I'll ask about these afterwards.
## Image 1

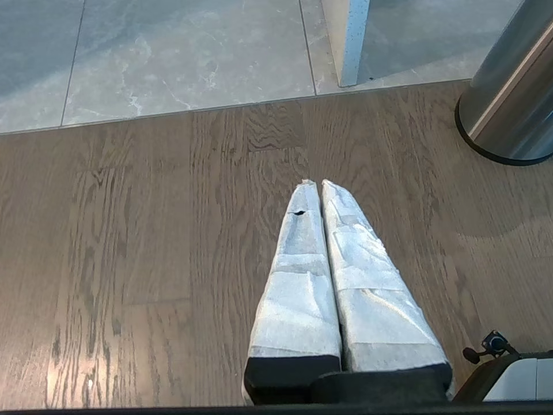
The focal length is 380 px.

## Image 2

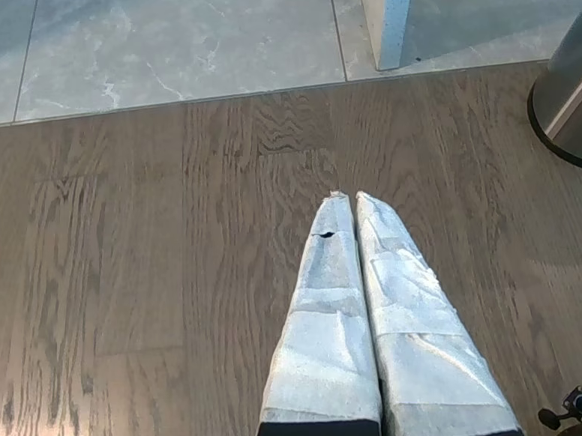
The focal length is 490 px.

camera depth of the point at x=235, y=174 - 0.82 m
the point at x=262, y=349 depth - 0.68 m
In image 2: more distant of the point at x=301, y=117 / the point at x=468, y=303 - the point at x=301, y=117
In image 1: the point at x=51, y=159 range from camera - 0.86 m
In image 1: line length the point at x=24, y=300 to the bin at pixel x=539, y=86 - 1.00 m
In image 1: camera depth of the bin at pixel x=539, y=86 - 0.61 m
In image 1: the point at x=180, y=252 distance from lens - 0.74 m
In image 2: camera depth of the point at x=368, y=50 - 0.92 m
